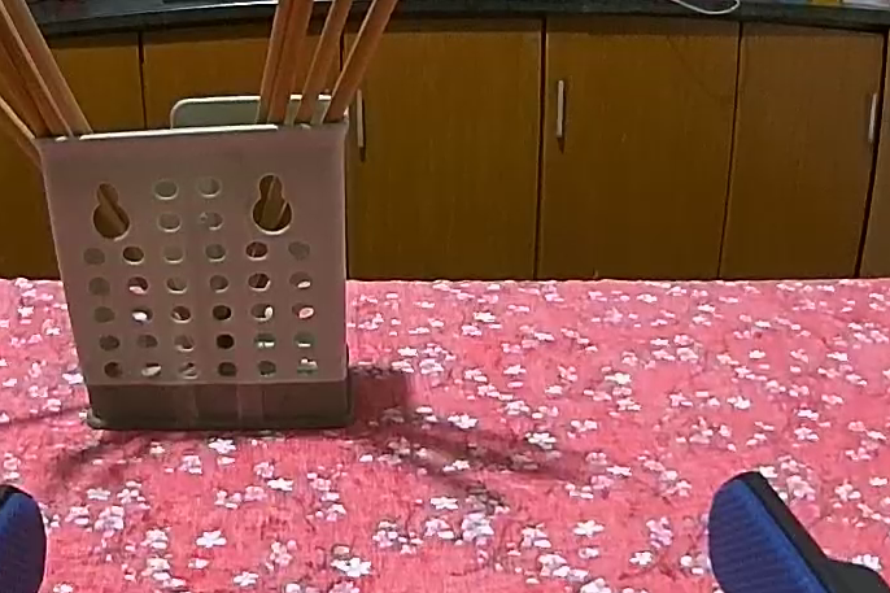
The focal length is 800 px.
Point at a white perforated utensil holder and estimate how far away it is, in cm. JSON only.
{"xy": [210, 306], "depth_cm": 34.5}
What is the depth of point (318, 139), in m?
0.317
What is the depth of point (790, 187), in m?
1.558
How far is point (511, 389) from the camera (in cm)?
39.8
